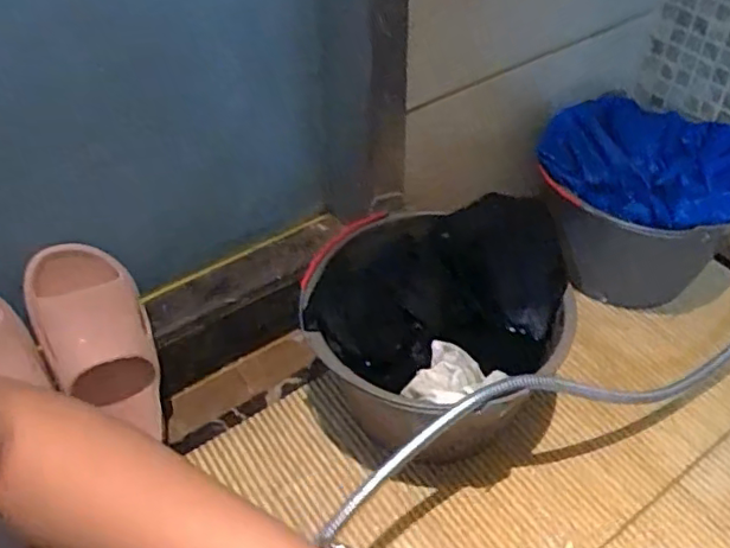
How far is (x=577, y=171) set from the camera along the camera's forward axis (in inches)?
30.29

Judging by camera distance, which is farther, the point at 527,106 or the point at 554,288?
the point at 527,106

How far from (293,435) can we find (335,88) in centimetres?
38.2

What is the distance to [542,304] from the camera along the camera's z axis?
2.188 feet

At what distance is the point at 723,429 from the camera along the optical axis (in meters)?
0.753

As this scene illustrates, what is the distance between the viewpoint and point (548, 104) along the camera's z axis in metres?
0.876

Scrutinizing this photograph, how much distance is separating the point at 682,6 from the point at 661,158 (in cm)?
24.7

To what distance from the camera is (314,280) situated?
68.0 cm

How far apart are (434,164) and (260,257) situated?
24.2 cm

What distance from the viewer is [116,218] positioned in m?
0.770

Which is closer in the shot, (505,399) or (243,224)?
(505,399)

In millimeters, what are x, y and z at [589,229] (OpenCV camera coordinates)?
(294, -58, 859)

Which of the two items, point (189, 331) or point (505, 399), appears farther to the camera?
point (189, 331)

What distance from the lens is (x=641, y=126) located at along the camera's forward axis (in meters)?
0.819

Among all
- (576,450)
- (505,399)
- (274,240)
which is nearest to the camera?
(505,399)

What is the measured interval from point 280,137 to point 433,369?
0.288 m

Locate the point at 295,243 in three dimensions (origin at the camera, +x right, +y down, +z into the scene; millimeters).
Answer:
(-86, -38, 827)

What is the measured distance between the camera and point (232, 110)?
657mm

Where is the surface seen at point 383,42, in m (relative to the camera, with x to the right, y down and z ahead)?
(0.017, -0.210, 0.595)

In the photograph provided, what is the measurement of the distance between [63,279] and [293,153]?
261mm

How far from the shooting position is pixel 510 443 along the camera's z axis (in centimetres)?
73.2

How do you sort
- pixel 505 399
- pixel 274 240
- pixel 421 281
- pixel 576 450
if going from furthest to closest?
pixel 274 240, pixel 576 450, pixel 421 281, pixel 505 399

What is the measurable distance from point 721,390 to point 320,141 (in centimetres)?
55.5
